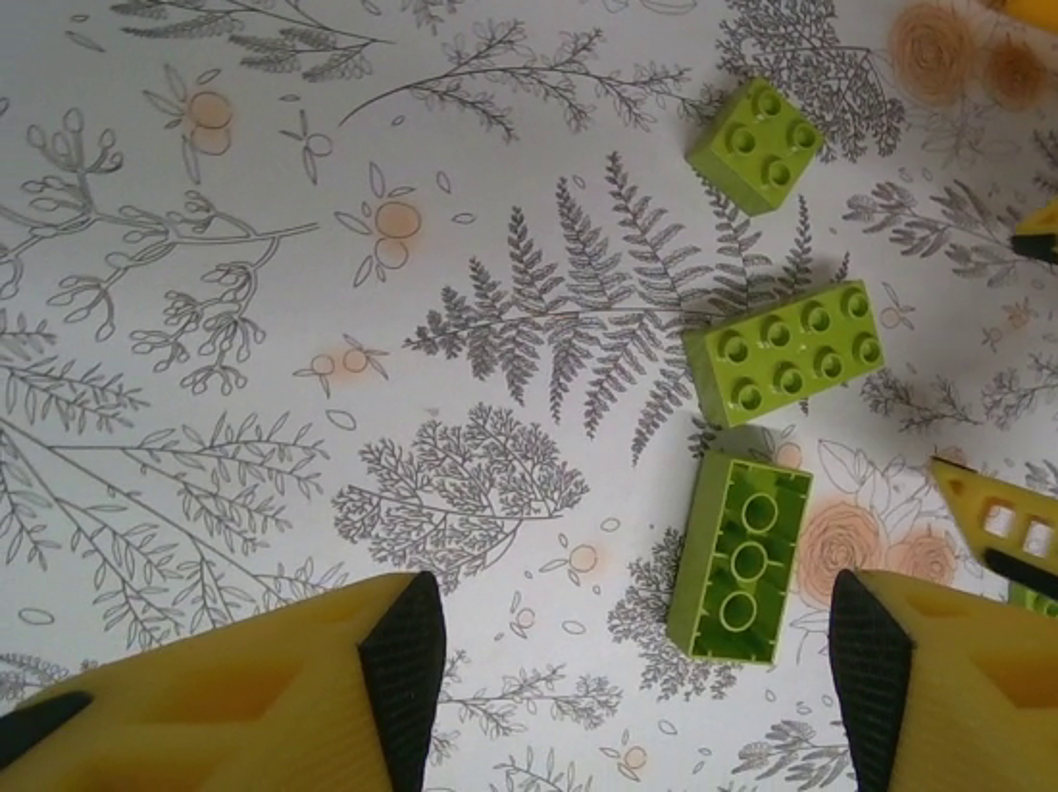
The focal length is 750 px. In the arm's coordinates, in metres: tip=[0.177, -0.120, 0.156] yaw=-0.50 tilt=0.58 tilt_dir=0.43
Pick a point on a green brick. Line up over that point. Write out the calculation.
Green brick: pixel (728, 600)
Going straight down, the gripper lands at: (461, 448)
Offset right in the picture ~ 0.083 m
Offset up in the picture ~ -0.055 m
Picture right, in the arm's axes = (cos(yaw), sin(yaw)) = (cos(-0.50), sin(-0.50)) = (0.878, -0.479)
Picture up, in the arm's axes = (-sin(yaw), cos(yaw)) = (0.479, 0.878)
Move = offset right * picture right + offset up * picture up = 0.083 * (0.878, -0.479) + (-0.055) * (0.479, 0.878) = (0.047, -0.088) m
Goal = tip + move = (0.177, -0.120) + (0.047, -0.088) = (0.224, -0.208) m
Length of the move = sqrt(0.047**2 + (-0.088)**2) = 0.100 m
Lined up already (within 0.02 m)? 0.100 >= 0.02, so no
